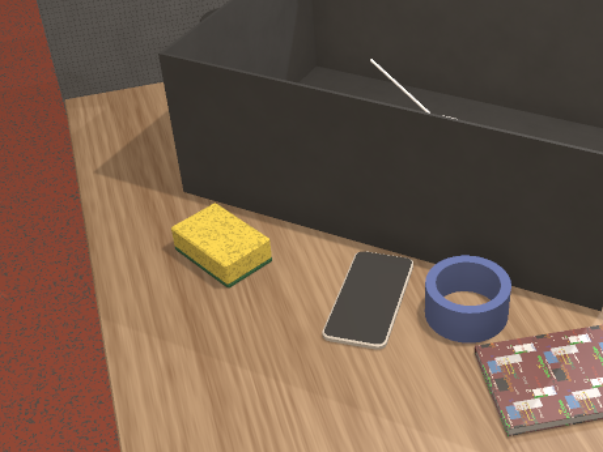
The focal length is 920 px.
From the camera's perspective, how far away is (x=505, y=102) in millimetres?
1437

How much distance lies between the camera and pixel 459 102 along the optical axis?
146.2 centimetres

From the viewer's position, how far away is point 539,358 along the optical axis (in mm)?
1009

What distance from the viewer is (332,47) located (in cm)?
154.2

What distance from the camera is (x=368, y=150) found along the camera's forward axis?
110.9 cm

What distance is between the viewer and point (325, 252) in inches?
47.13

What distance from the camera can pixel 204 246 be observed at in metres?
1.165

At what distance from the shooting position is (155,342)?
109.1 centimetres
